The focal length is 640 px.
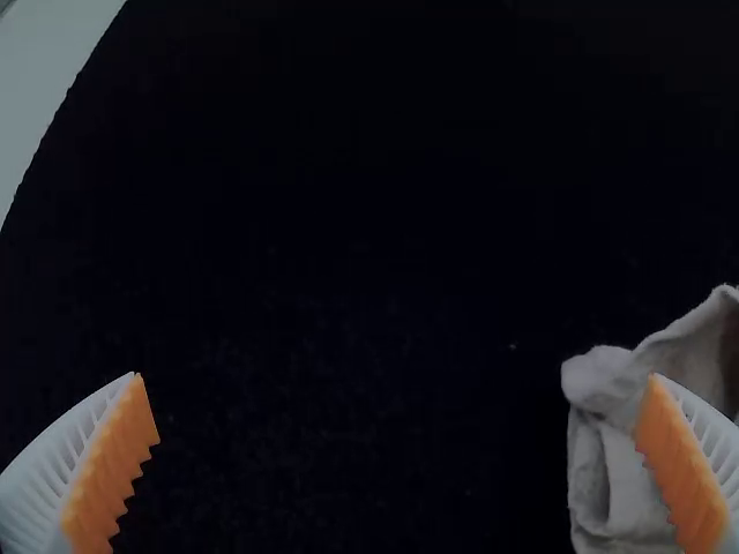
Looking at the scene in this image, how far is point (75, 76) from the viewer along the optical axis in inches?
17.21

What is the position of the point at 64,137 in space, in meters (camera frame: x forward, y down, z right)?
(0.390, -0.110, -0.248)

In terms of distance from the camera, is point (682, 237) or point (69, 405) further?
point (682, 237)

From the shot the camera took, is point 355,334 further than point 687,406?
Yes

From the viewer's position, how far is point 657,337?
215 millimetres

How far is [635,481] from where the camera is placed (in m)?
0.222

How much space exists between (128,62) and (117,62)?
0.039ft

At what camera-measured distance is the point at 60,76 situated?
1.444ft

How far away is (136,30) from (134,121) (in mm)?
146

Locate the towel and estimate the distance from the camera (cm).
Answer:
(589,463), 24.7 cm

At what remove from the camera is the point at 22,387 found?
278 mm

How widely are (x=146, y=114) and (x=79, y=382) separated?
0.700 feet

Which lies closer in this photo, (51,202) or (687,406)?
(687,406)

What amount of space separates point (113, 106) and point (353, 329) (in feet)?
0.869

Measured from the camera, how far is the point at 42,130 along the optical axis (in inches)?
15.61

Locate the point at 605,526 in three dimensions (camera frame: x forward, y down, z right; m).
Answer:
(0.220, 0.093, 0.079)

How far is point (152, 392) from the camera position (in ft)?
0.941

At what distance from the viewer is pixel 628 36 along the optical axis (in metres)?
0.531
